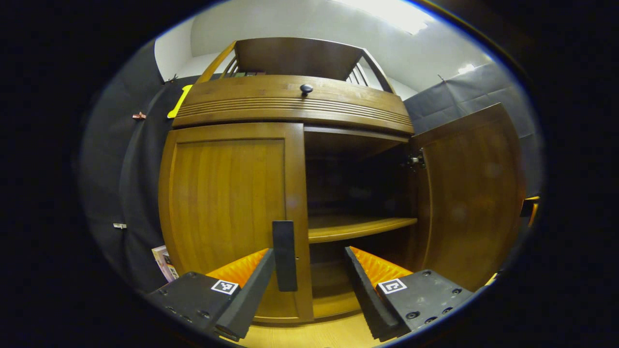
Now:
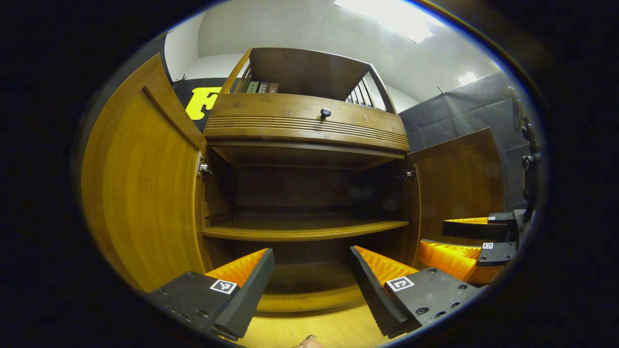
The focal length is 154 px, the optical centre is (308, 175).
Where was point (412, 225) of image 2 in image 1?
[421, 224]
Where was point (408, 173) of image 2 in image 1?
[414, 159]
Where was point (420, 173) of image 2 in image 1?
[428, 159]
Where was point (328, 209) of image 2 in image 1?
[325, 205]
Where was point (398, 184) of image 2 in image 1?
[404, 174]
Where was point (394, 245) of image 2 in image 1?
[400, 247]
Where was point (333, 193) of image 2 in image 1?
[330, 187]
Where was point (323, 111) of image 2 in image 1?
[303, 88]
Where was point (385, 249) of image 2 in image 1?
[389, 251]
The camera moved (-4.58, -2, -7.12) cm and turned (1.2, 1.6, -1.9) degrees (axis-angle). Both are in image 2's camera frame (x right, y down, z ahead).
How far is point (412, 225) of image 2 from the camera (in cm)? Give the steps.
Match in image 1: (421, 224)
Lens distortion: too large to triangulate
Depth by eye ≈ 34.5 cm
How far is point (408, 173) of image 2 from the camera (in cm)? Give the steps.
Match in image 1: (414, 159)
Lens distortion: too large to triangulate
Depth by eye ≈ 37.7 cm
